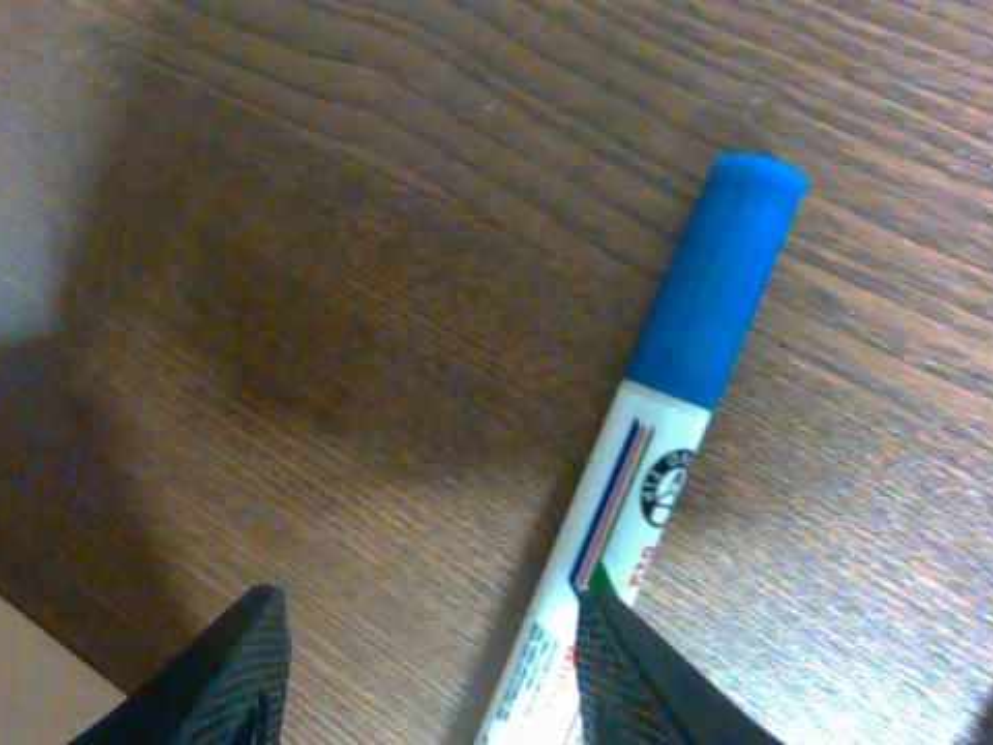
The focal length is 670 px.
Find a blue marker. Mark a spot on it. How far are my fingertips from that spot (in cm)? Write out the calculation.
Where the fingertips would meet: pixel (433, 617), depth ~ 9.5 cm
Blue marker: pixel (700, 319), depth ~ 10.3 cm
Ahead = object depth - fingertip depth = 10.3 - 9.5 = 0.8 cm
Right of the fingertips ~ 4.1 cm
Down from the fingertips ~ -4.3 cm
Total distance = sqrt(ahead**2 + right**2 + down**2) = sqrt(0.8**2 + 4.1**2 + (-4.3)**2) = 6.0 cm
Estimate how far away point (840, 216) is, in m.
0.109
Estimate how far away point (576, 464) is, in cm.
12.2
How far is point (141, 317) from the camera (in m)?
0.151
